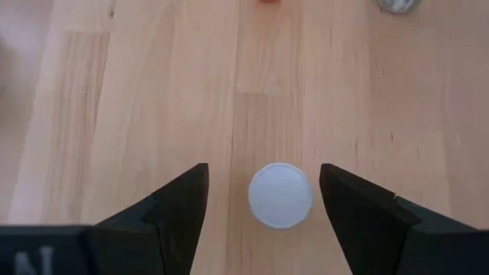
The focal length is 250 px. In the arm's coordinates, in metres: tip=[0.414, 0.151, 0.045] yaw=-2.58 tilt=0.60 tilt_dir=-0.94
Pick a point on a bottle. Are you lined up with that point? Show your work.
Bottle: pixel (280, 195)
Where the gripper would land if it went straight down: (268, 180)
Error right in the image ≈ 0.004 m
Error up in the image ≈ -0.007 m
Image right, in the arm's axes = (cos(yaw), sin(yaw)) = (cos(-2.58), sin(-2.58)) = (-0.846, -0.533)
Image up, in the arm's axes = (-sin(yaw), cos(yaw)) = (0.533, -0.846)
Move = error right × image right + error up × image up = 0.004 × (-0.846, -0.533) + (-0.007) × (0.533, -0.846) = (-0.007, 0.004) m
New position = tip + move = (0.414, 0.151) + (-0.007, 0.004) = (0.407, 0.155) m
Distance to move = √((-0.007)² + 0.004²) = 0.008 m
Lined up (within 0.02 m)? 0.008 < 0.02, so yes
